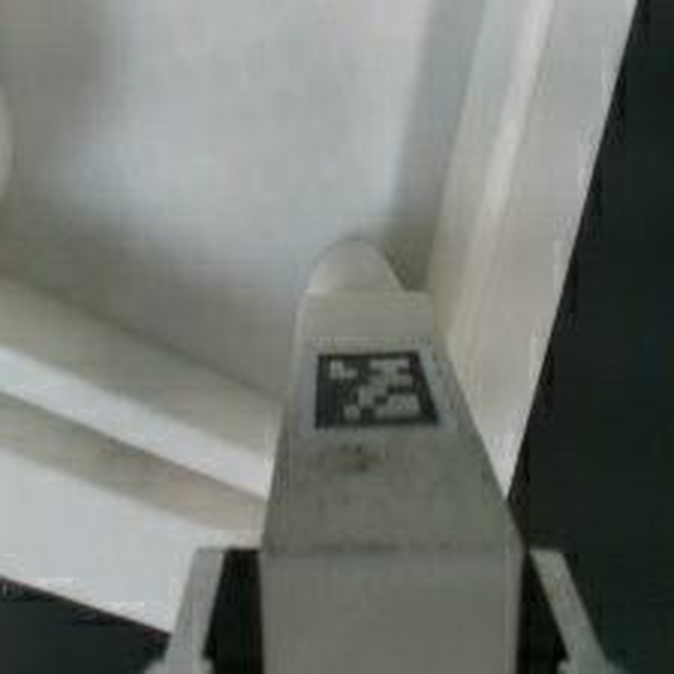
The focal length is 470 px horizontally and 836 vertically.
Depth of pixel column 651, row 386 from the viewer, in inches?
Roughly 6.6 inches.
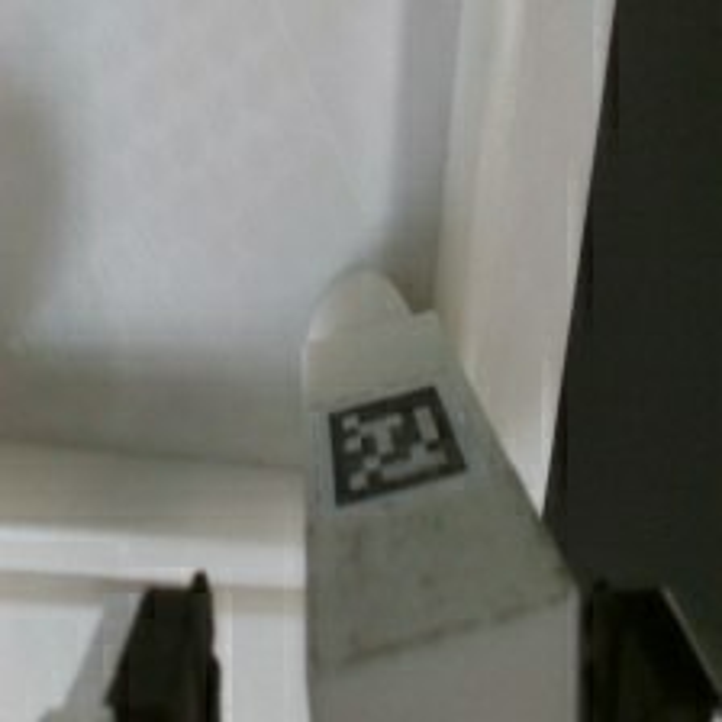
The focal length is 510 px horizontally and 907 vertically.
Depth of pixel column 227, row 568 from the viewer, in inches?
Roughly 4.9 inches.
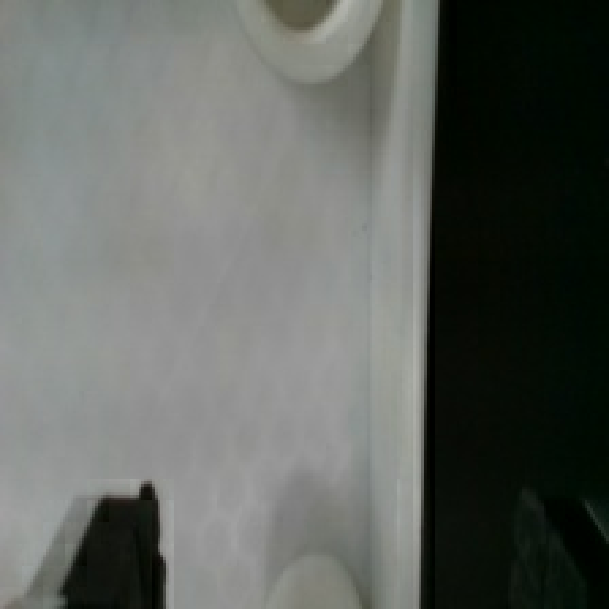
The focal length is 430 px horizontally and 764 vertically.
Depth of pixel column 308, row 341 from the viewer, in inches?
Roughly 5.3 inches.
